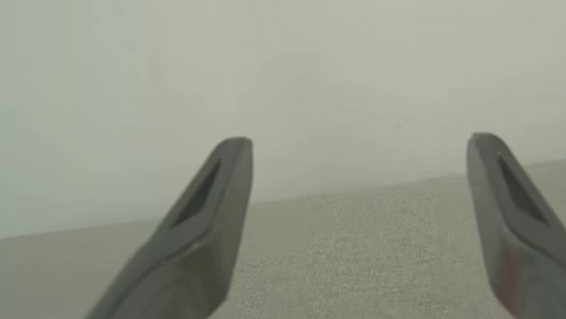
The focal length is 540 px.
Identify whichever of the spot at (x=551, y=265) and the spot at (x=65, y=41) lies farther from the camera. Answer in JSON. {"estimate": "spot at (x=65, y=41)"}
What's the distance between the spot at (x=203, y=82) and the spot at (x=65, y=41)? Use cm. Answer in JSON. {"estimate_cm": 17.9}
Give me the difference in range between the spot at (x=203, y=82) and the spot at (x=514, y=102), the first being farther. Use cm. Answer in JSON. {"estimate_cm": 11.6}
I'm trying to tell which is farther from the camera, the spot at (x=247, y=43) or the spot at (x=235, y=193). Answer in JSON. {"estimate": "spot at (x=247, y=43)"}
Need depth of the spot at (x=145, y=14) from the camera. Use cm. Answer in JSON. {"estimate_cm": 64.9}
What is the Euclidean distance between the spot at (x=145, y=14) and the spot at (x=247, y=43)? Use cm. Answer in JSON. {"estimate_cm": 12.5}
Could you tell me how far apart the spot at (x=551, y=265) and the spot at (x=235, y=193) really are? Use cm. Answer in JSON. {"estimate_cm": 5.6}
